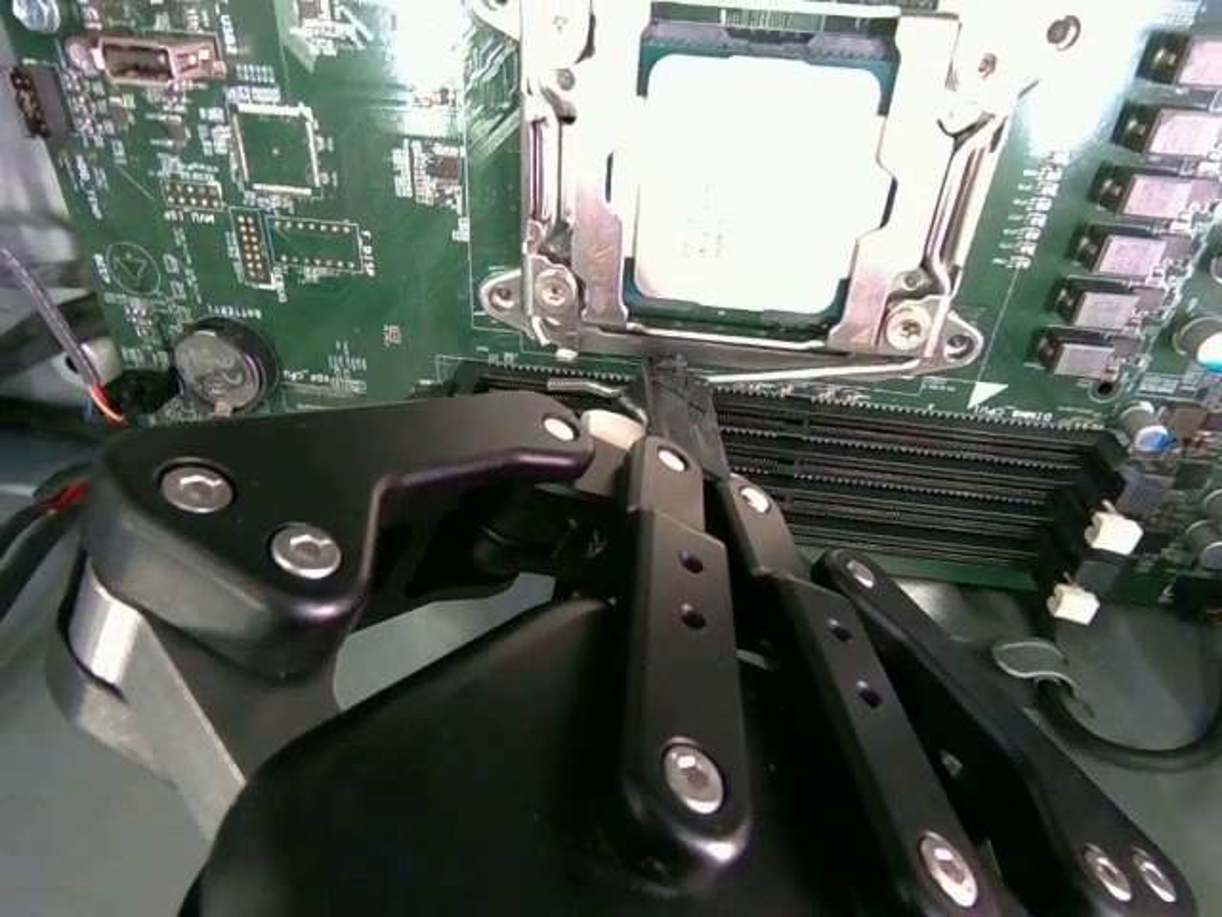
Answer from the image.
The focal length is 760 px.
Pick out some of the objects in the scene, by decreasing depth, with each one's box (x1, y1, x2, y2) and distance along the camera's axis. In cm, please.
1. black cable: [1031, 608, 1222, 774]; 16.4 cm
2. green motherboard: [4, 0, 1222, 602]; 15.1 cm
3. black cable: [0, 245, 103, 390]; 15.1 cm

